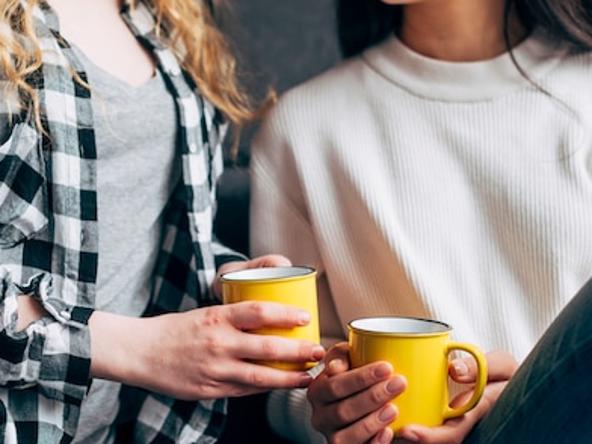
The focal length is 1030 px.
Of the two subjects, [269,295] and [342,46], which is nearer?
[269,295]

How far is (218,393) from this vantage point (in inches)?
41.7

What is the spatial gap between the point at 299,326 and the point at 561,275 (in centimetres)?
39

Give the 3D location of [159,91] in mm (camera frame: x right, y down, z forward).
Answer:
(-161, -154, 1212)

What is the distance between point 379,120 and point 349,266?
196 millimetres

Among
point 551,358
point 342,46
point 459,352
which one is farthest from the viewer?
point 342,46

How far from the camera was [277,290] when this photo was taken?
1.00 metres

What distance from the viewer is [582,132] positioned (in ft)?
4.21

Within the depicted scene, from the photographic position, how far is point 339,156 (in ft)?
4.32

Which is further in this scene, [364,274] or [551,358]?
[364,274]

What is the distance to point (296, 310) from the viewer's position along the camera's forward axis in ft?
3.28

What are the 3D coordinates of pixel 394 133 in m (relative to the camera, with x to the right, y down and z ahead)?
(0.13, -0.11, 1.33)

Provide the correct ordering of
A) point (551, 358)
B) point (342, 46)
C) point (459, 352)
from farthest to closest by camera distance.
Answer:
1. point (342, 46)
2. point (459, 352)
3. point (551, 358)

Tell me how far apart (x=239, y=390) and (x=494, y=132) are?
0.48 metres

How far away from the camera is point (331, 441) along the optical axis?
1.07 meters

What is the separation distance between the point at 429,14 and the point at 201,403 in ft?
1.88

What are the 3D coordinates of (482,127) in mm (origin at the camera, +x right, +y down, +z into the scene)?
(232, -118, 1303)

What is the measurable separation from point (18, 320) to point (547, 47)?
75 centimetres

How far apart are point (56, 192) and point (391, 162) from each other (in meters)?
0.45

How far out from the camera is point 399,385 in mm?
961

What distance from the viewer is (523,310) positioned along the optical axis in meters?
1.26

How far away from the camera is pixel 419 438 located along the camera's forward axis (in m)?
0.98

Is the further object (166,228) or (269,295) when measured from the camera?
(166,228)
